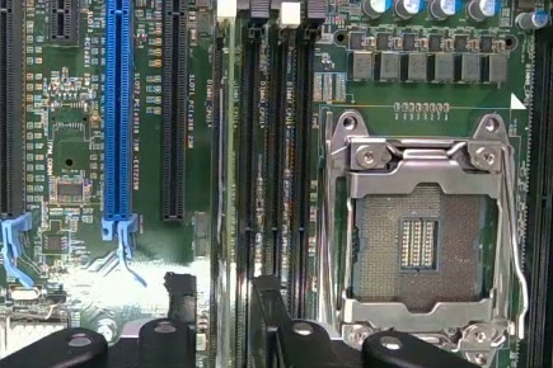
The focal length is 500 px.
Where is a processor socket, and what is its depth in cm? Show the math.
Location: (426, 246)
Edge pixels: (319, 235), (519, 241)
Size in the image = sqrt((519 - 319)^2 + (241 - 235)^2) = 200 px
Real size: about 7.7 cm
Distance from the camera = focal length * real size / size in the image = 500 * 7.7 / 200 = 19.2 cm
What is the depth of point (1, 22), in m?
0.180
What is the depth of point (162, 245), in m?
0.193
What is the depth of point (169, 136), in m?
0.189
